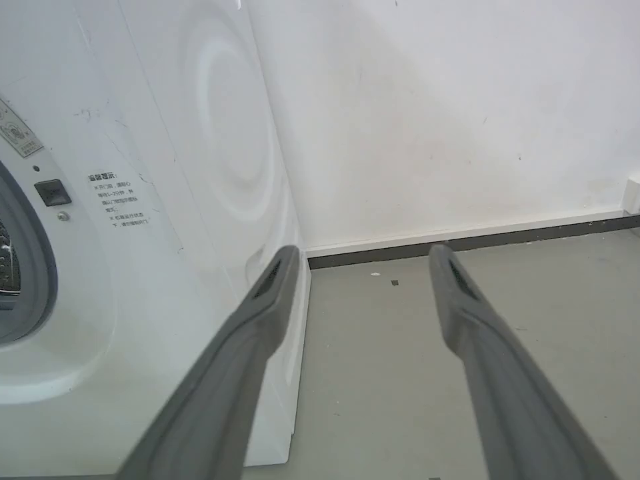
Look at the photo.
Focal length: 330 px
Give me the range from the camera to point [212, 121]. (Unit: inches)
15.5 inches
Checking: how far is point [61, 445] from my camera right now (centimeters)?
49.3 centimeters
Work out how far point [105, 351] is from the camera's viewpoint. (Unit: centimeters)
37.2 centimeters
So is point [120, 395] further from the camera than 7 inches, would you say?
Yes
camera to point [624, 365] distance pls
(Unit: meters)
0.518 meters
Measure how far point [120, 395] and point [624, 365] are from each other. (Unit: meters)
0.791 meters
